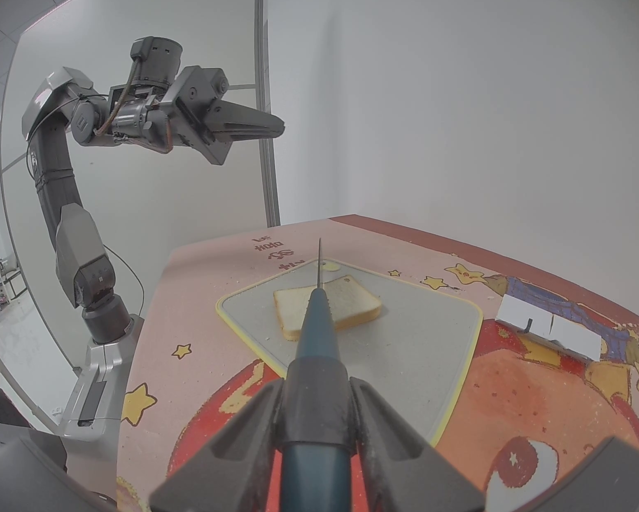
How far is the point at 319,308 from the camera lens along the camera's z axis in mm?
126

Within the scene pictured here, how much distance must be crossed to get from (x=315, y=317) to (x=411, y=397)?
89 millimetres

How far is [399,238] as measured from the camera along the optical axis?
47.5 centimetres

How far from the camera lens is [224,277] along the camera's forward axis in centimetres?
32.4

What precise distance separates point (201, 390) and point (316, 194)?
944 mm

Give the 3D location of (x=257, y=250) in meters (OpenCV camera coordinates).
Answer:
(-0.128, -0.011, 0.438)

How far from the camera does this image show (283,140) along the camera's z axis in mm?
1177

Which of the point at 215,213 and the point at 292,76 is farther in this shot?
the point at 292,76

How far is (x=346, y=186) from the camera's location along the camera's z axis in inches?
30.65

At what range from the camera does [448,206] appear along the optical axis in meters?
0.450

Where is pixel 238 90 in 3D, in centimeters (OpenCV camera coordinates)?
(-21.8, -45.5, 48.0)

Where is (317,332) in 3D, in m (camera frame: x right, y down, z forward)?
(-0.001, 0.036, 0.098)

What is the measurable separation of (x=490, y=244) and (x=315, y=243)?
375 millimetres

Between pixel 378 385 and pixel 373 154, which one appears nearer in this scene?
pixel 378 385

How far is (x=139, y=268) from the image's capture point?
0.518 metres

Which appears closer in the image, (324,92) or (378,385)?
(378,385)

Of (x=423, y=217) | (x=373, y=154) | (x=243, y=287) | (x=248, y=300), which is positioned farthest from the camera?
(x=373, y=154)

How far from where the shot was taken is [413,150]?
0.499 metres

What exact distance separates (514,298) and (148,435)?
0.335m

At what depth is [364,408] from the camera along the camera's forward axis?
6.4 centimetres

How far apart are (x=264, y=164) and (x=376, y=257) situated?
0.418 m

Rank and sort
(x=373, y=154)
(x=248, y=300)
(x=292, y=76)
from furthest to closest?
(x=292, y=76)
(x=373, y=154)
(x=248, y=300)

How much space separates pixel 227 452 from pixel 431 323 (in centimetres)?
20.1
